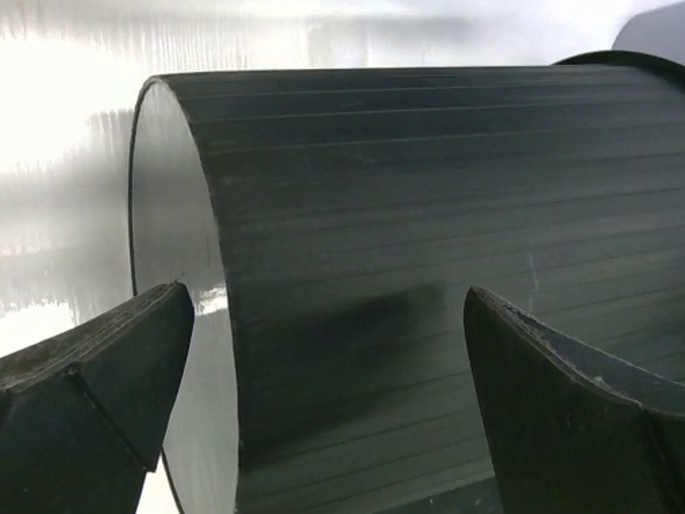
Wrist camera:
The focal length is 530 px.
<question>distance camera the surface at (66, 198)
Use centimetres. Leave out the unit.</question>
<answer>26.7</answer>
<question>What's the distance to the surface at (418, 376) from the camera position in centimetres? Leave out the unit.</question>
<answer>16.4</answer>
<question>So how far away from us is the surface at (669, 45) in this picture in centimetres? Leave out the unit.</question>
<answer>49.5</answer>
